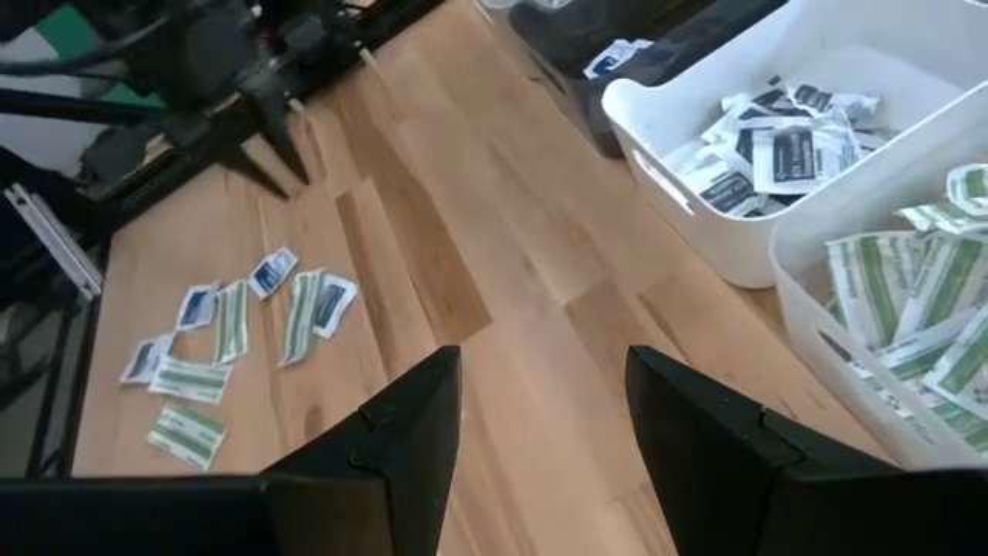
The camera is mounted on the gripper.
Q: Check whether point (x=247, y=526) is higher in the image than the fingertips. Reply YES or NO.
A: NO
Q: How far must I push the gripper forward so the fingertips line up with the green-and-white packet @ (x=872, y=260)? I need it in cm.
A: 12.2
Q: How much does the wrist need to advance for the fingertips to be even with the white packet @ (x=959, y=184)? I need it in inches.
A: 5.4
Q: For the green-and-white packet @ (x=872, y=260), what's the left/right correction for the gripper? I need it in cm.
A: right by 16.1
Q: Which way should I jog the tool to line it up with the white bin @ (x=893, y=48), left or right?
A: right
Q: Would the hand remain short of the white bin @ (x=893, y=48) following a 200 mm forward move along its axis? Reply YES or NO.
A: YES
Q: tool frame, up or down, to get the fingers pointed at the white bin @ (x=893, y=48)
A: up
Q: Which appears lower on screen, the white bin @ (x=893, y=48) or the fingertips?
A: the fingertips
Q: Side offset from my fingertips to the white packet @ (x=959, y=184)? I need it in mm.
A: right by 204
